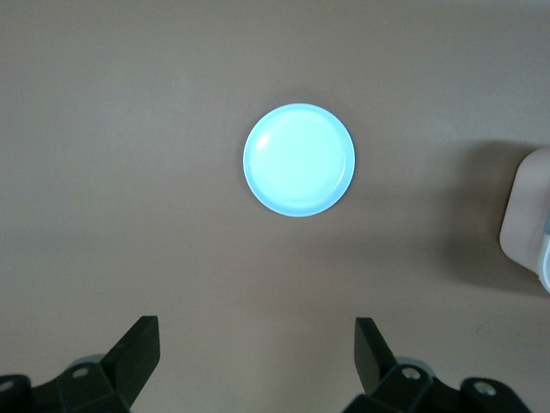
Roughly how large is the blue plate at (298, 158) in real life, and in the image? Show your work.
Actual span ≈ 18.6 cm
Edge pixels: (299, 103), (299, 216)
Apparent span = 216 - 103 = 113 px
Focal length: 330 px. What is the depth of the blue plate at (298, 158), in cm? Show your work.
Distance = focal length * actual span / apparent span = 330 * 18.6 / 113 = 54.3 cm
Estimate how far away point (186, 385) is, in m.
0.642
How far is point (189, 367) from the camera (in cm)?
63.6
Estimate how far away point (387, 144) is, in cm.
56.2
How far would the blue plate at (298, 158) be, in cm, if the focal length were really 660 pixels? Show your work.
Distance = focal length * actual span / apparent span = 660 * 18.6 / 113 = 108.6 cm
